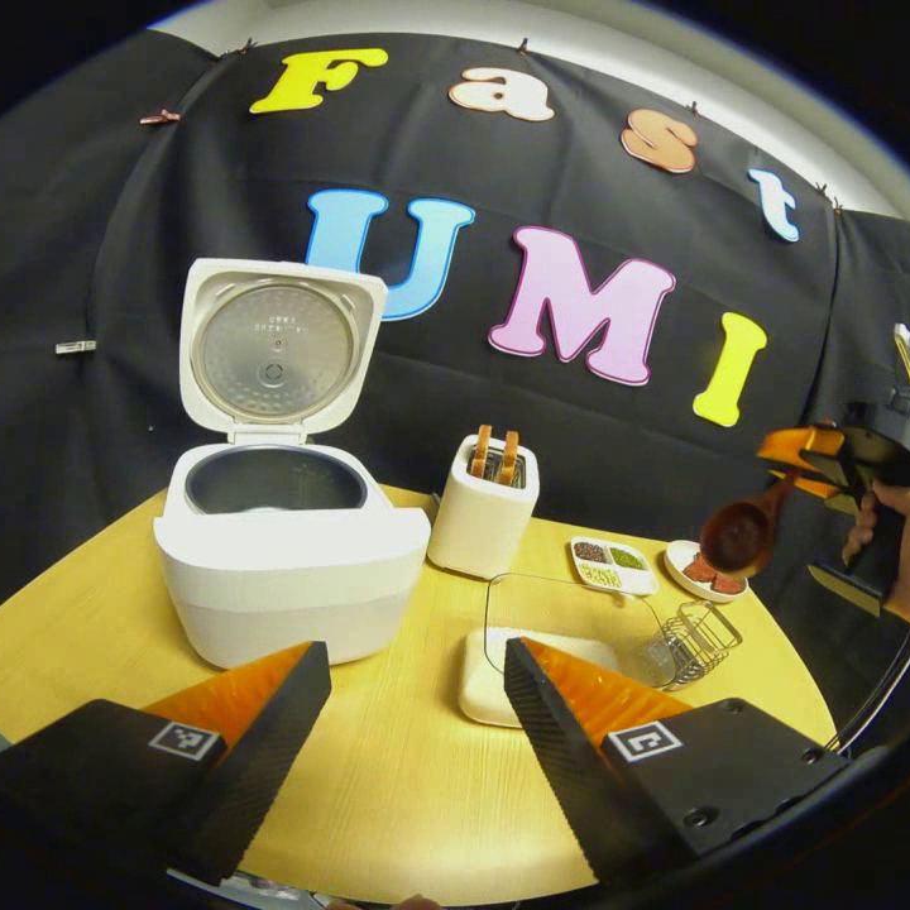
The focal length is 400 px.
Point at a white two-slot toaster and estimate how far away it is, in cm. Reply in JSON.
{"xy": [483, 518], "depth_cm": 51.8}
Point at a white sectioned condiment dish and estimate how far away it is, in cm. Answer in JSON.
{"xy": [608, 565], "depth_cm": 61.4}
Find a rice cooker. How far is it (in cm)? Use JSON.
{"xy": [291, 569], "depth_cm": 26.2}
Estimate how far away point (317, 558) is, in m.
0.272
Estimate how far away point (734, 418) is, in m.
0.721
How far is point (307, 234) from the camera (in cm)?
67.8
